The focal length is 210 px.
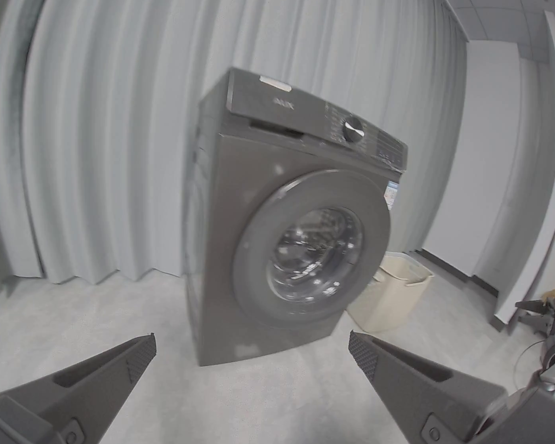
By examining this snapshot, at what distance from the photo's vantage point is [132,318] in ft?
2.161

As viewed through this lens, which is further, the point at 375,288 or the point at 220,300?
the point at 375,288

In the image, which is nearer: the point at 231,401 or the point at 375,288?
the point at 231,401

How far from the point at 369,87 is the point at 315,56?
42.6 cm

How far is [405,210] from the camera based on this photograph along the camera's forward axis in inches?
71.05

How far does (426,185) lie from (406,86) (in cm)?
100.5

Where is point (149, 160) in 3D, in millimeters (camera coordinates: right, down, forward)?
(-534, -272, 755)

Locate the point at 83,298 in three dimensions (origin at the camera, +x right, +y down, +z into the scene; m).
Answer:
(-0.854, 0.338, 0.636)

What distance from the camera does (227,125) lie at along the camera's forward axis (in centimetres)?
34.0

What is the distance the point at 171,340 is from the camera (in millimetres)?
642

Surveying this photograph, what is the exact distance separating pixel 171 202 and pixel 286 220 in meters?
0.626

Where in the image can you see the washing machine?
[291, 223]

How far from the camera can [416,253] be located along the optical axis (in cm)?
232.8

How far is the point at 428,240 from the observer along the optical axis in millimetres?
2271

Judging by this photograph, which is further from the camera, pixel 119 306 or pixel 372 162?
pixel 119 306

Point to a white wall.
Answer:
(486,159)

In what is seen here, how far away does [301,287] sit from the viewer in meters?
0.651

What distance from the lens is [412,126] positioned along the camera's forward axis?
1420 mm

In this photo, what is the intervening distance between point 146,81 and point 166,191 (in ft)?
1.535
